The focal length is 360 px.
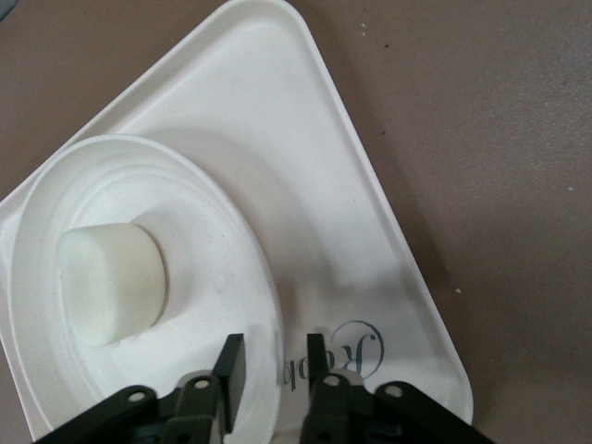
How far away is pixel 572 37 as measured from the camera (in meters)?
0.124

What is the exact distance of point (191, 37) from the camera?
17.0 cm

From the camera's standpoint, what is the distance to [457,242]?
0.144 meters

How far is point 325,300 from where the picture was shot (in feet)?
0.549

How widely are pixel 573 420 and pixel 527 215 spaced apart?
78 millimetres

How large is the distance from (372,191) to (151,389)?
11.1 centimetres

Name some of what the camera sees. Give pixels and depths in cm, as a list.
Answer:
- plate (208,231): 17.6 cm
- bun (111,281): 16.4 cm
- tray (304,185): 16.6 cm

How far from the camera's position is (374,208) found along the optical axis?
0.154m

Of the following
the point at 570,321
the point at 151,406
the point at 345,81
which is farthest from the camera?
the point at 345,81

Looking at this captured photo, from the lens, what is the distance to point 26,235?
0.203 meters

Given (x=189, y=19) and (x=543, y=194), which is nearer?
(x=543, y=194)

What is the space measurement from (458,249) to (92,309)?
0.164 meters

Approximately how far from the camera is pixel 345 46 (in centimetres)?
15.7

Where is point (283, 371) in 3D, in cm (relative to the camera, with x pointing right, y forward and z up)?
(-0.7, 16.9, -7.0)

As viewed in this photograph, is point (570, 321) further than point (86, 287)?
No

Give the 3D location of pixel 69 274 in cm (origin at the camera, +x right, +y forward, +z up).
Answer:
(-10.7, 16.5, -2.4)

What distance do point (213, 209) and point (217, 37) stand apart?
8.5cm

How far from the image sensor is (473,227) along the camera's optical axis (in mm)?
142
